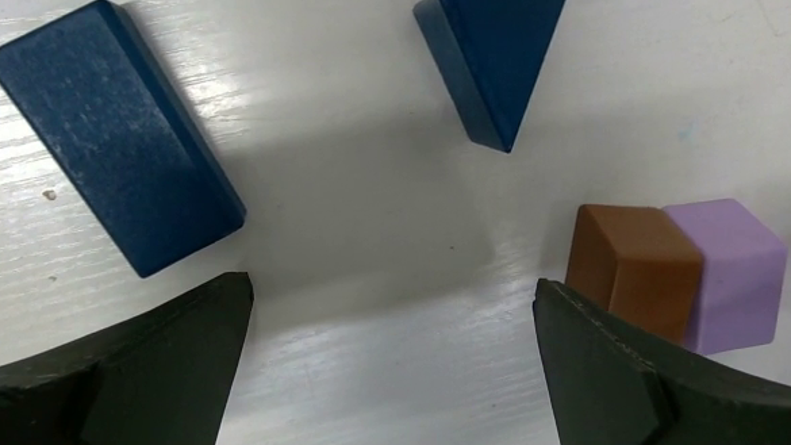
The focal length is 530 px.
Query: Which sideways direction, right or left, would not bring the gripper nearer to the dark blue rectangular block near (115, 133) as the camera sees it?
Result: Right.
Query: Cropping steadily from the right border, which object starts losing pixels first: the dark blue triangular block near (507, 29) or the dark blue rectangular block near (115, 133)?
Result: The dark blue triangular block.
